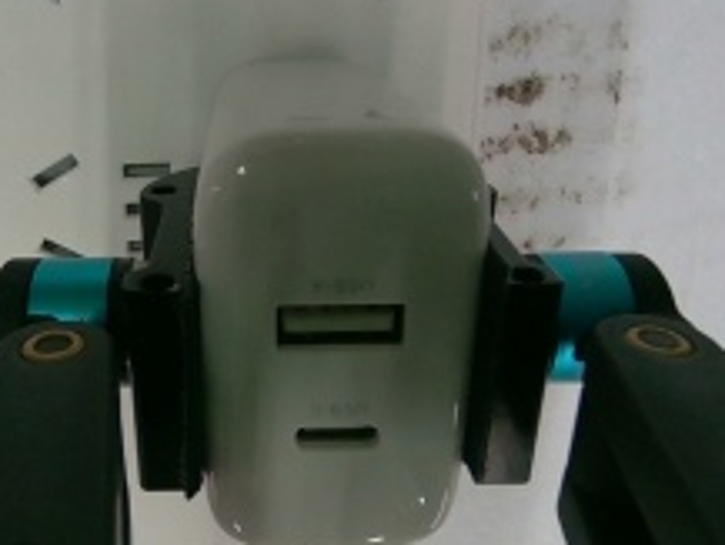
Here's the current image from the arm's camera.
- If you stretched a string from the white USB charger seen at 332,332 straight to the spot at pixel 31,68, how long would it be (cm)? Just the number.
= 6.3
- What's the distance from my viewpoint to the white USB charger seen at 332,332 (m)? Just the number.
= 0.082
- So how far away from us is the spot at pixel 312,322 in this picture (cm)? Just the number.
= 8.1
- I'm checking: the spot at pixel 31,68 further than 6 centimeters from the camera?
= Yes
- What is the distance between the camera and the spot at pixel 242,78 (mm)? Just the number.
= 107
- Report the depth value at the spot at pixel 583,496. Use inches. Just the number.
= 3.2
